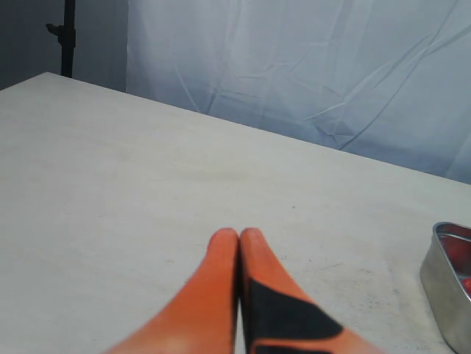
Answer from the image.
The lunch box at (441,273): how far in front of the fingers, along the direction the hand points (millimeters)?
199 mm
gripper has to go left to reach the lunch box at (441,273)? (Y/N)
N
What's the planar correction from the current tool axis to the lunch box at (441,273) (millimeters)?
right 203 mm, down 160 mm
